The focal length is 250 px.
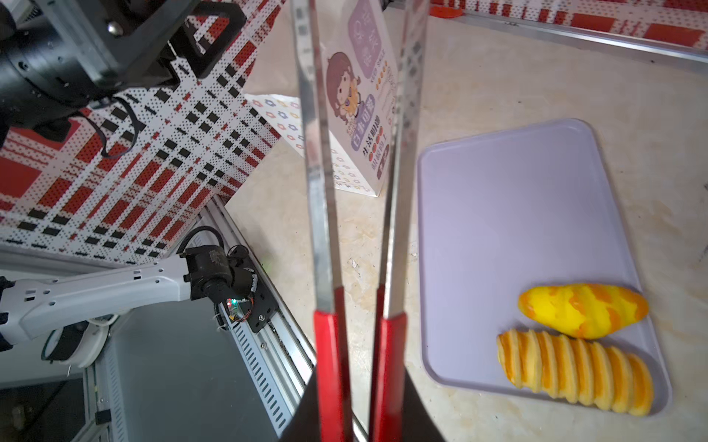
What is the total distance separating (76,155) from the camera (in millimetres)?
500

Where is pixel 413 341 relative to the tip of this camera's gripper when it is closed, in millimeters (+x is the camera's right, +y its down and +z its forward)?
(88, 136, 299)

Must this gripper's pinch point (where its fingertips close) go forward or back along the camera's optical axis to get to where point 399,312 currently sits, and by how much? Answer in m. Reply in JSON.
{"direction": "back", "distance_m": 0.036}

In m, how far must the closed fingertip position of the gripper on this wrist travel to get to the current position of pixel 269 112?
0.332

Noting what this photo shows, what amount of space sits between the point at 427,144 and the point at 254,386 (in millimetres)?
557

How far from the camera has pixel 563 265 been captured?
35.0 cm

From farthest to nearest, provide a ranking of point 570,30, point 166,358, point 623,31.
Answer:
point 166,358, point 570,30, point 623,31

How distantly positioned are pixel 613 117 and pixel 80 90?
0.650 metres

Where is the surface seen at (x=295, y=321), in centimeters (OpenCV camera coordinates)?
(-12.7, 19.6, 49.2)

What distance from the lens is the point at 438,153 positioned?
482 mm

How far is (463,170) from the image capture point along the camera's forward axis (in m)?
0.451

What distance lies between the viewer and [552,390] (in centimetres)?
28.7

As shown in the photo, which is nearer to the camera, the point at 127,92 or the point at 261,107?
the point at 261,107

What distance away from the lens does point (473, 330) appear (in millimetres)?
365

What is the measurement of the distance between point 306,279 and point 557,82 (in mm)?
578

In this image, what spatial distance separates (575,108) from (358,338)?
515 millimetres

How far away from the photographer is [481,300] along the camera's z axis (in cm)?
37.3

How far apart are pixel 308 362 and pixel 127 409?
50.7 centimetres

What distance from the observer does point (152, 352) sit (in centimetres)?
61.5

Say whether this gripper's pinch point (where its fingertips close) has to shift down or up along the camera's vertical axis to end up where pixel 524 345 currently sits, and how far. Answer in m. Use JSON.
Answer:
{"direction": "down", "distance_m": 0.102}

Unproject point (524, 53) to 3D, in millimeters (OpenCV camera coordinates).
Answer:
(322, -298, 484)

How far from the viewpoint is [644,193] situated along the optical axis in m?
0.341

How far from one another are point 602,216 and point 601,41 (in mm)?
321

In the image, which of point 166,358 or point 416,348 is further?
point 166,358

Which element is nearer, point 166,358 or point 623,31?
point 623,31

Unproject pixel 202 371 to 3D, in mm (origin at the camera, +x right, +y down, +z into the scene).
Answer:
(-338, 315, 535)

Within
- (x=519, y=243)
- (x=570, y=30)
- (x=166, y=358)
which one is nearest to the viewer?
(x=519, y=243)
